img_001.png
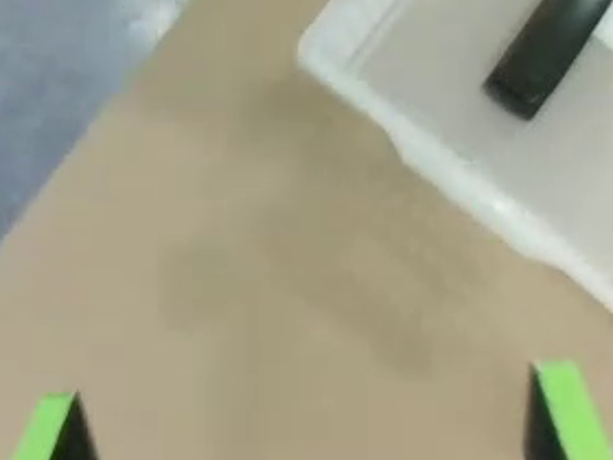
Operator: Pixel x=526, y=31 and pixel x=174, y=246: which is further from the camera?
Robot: pixel x=174, y=246
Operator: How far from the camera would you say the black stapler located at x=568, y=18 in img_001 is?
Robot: about 0.368 metres
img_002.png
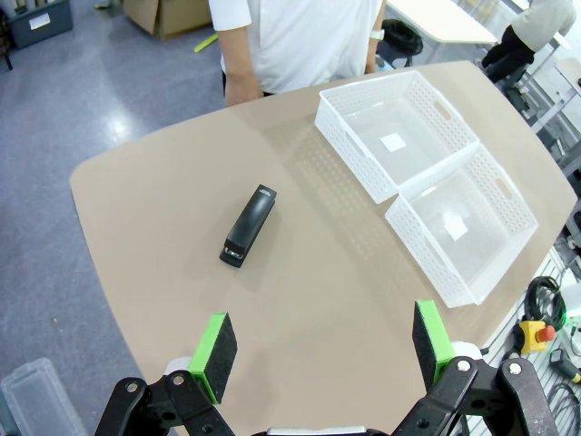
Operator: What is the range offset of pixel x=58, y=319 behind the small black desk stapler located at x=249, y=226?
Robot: about 0.642 metres
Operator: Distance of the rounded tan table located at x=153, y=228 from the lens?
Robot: about 0.440 metres
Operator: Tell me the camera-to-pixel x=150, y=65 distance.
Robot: about 1.788 metres
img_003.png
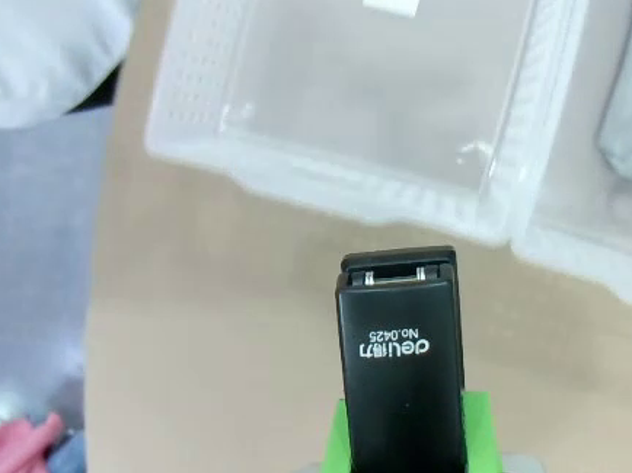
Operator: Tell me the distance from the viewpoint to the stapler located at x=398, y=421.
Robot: about 0.116 metres
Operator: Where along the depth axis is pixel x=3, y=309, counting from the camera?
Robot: about 1.646 metres
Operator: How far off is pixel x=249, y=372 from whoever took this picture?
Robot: about 0.397 metres
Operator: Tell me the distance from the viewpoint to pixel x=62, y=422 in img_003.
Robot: about 1.616 metres
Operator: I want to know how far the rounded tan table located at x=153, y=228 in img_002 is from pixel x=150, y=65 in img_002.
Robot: about 1.819 metres
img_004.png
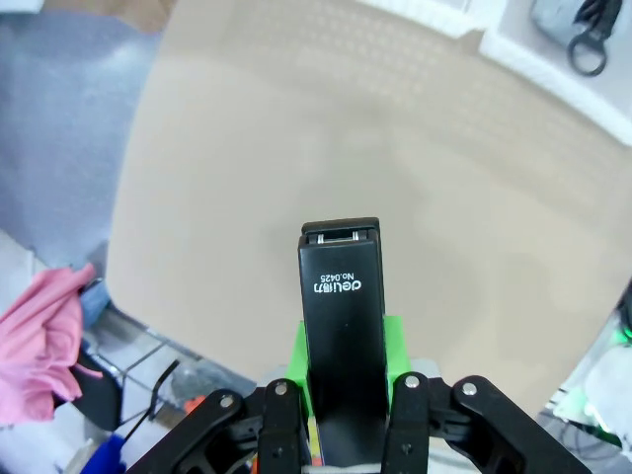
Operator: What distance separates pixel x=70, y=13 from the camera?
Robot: about 1.184 metres
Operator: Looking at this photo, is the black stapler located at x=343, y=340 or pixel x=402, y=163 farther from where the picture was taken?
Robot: pixel x=402, y=163
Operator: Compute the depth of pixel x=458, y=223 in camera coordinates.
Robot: about 0.327 metres
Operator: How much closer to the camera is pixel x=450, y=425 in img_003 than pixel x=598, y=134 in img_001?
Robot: 0.301 metres
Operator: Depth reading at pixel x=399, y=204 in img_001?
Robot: about 0.430 metres
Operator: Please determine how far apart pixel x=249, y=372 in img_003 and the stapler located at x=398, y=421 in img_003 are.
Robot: about 0.296 metres
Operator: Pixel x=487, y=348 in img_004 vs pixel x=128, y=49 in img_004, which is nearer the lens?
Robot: pixel x=487, y=348 in img_004
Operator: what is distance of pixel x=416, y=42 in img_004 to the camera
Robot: about 0.283 metres
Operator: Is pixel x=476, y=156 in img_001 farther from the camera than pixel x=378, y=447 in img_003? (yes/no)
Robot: yes
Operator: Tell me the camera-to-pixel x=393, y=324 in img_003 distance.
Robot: about 0.117 metres
